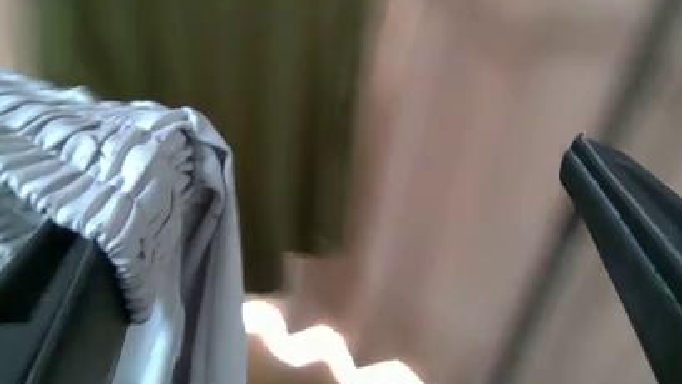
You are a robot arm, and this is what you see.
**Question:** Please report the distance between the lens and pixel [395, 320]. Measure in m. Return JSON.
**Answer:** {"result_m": 1.124}

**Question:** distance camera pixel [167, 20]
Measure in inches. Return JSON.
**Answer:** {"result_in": 23.0}

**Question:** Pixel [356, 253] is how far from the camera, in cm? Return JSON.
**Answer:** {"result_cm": 106.0}

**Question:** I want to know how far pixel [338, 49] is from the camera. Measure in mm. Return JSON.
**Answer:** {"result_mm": 819}

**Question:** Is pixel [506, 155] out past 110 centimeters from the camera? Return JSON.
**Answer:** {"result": false}

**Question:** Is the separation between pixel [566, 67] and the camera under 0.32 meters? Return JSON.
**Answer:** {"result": false}

